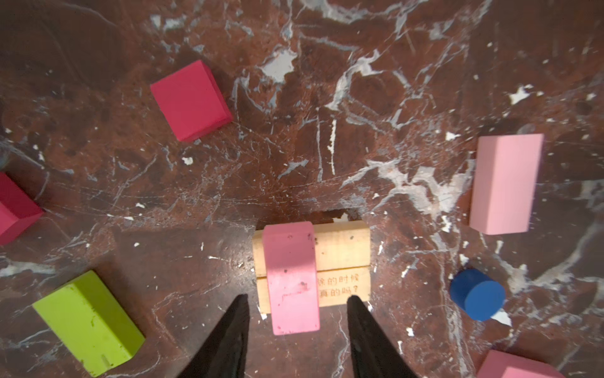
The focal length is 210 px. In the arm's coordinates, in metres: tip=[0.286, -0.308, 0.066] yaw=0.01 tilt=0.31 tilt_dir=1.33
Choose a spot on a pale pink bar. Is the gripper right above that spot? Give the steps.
Pale pink bar: at (502, 365)
Going straight down, the gripper lands at: (295, 276)
Offset right in the picture: about 0.165 m
Offset up in the picture: about -0.091 m
Picture right, in the arm's axes = (cos(yaw), sin(yaw)) = (cos(0.01), sin(0.01)) = (1.000, 0.010)
Picture up, in the arm's axes = (-sin(yaw), cos(yaw)) = (-0.010, 1.000)
Move = offset right * picture right + offset up * picture up = 0.165 * (1.000, 0.010) + (-0.091) * (-0.010, 1.000) = (0.166, -0.089) m
New position = tip + move = (0.286, -0.308) + (0.166, -0.089) = (0.452, -0.397) m
Length of the move = sqrt(0.166^2 + (-0.089)^2) = 0.188 m
Lined up (within 0.02 m)? 0.188 >= 0.02, so no
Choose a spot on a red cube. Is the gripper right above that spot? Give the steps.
Red cube: at (187, 95)
Going straight down, the gripper lands at: (295, 276)
Offset right in the picture: about -0.055 m
Offset up in the picture: about 0.093 m
Picture right, in the arm's axes = (cos(yaw), sin(yaw)) = (cos(0.01), sin(0.01)) = (1.000, 0.010)
Picture up, in the arm's axes = (-sin(yaw), cos(yaw)) = (-0.010, 1.000)
Move = offset right * picture right + offset up * picture up = -0.055 * (1.000, 0.010) + 0.093 * (-0.010, 1.000) = (-0.056, 0.092) m
New position = tip + move = (0.286, -0.308) + (-0.056, 0.092) = (0.230, -0.216) m
Length of the move = sqrt((-0.056)^2 + 0.092^2) = 0.108 m
Lined up (within 0.02 m)? 0.108 >= 0.02, so no
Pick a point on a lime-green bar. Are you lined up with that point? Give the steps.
Lime-green bar: at (80, 310)
Going straight down, the gripper lands at: (295, 276)
Offset right in the picture: about -0.132 m
Offset up in the picture: about -0.026 m
Picture right, in the arm's axes = (cos(yaw), sin(yaw)) = (cos(0.01), sin(0.01)) = (1.000, 0.010)
Picture up, in the arm's axes = (-sin(yaw), cos(yaw)) = (-0.010, 1.000)
Move = offset right * picture right + offset up * picture up = -0.132 * (1.000, 0.010) + (-0.026) * (-0.010, 1.000) = (-0.132, -0.027) m
New position = tip + move = (0.286, -0.308) + (-0.132, -0.027) = (0.154, -0.335) m
Length of the move = sqrt((-0.132)^2 + (-0.027)^2) = 0.135 m
Lined up (within 0.02 m)? 0.135 >= 0.02, so no
